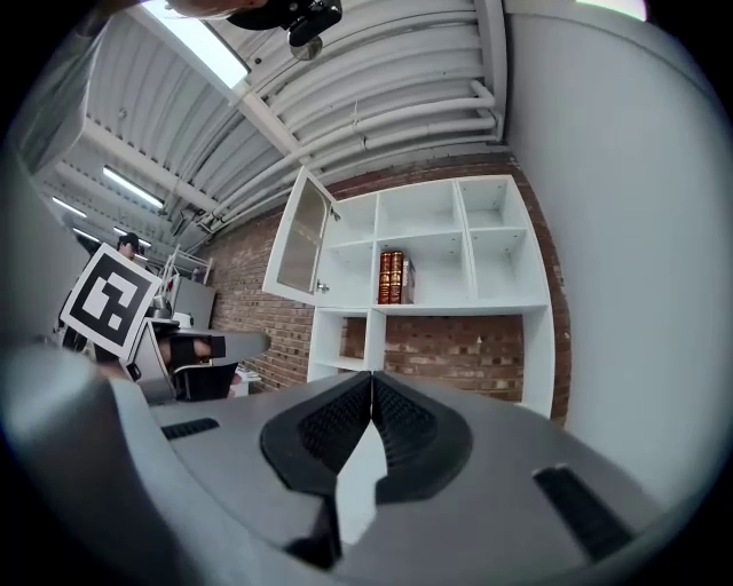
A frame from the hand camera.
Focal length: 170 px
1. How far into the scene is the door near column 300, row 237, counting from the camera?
73.5 centimeters
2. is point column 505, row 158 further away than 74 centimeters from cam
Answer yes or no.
yes
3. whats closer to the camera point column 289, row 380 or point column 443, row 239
point column 443, row 239
